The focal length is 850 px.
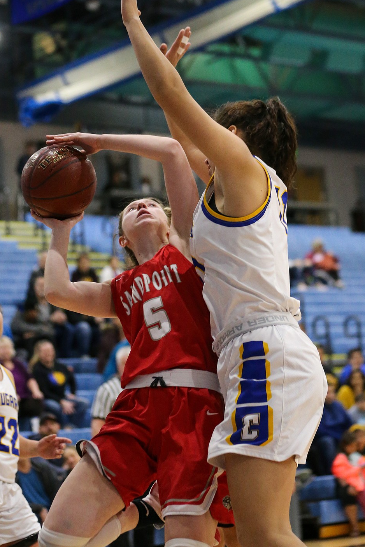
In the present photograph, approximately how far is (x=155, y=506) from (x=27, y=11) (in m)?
11.9

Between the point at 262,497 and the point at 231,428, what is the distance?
0.23m

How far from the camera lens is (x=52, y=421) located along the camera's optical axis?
7180mm

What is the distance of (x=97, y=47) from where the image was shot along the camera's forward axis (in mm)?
17334

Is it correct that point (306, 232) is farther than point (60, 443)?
Yes

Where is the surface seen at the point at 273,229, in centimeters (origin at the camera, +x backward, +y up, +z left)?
(-273, 14, -29)

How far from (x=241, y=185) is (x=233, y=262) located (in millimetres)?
243

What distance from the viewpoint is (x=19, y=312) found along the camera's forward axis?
9712 millimetres

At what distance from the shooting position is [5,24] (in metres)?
15.8

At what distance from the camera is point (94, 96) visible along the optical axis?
1922 centimetres

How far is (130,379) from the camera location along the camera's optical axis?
2998 mm

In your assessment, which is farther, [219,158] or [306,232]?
[306,232]

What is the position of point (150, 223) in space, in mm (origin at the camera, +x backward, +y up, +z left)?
(-3277, 194, 122)

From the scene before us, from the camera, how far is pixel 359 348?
10.8 metres

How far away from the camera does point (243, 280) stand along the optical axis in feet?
8.76

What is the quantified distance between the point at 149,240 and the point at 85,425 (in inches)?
224

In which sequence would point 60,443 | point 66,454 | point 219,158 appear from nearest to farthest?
point 219,158
point 60,443
point 66,454

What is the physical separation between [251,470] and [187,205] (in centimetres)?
108

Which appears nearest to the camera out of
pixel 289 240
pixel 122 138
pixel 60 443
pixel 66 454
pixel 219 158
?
pixel 219 158

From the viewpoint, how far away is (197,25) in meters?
13.2

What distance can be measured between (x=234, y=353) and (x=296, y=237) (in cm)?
1564

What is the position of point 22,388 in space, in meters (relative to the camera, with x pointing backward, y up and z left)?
(-8.00, -1.08, 1.50)

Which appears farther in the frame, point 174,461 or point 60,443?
point 60,443
